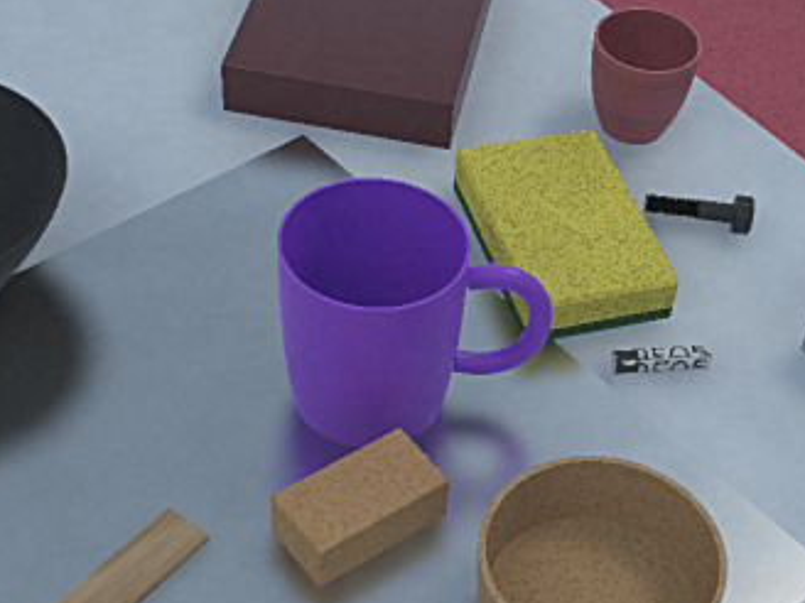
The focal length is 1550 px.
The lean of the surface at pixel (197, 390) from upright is 90°.
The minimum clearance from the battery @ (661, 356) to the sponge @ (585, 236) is 1.8 cm.
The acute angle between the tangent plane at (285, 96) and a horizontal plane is 90°.
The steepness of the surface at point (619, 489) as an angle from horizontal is 86°.
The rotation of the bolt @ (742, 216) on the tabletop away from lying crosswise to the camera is 7°.
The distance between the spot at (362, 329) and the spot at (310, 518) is 7.6 cm.
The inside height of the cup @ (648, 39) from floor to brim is 5.0 cm.
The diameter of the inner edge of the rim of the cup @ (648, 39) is 5.1 cm.
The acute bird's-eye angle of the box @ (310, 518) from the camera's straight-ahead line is 51°.
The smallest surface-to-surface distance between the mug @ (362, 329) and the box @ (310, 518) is 0.7 cm.
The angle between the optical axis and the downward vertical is 45°.
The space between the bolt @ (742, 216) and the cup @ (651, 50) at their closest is 4.5 cm.
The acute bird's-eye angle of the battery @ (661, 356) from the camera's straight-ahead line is 81°.
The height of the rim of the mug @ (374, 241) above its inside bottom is 8.4 cm.
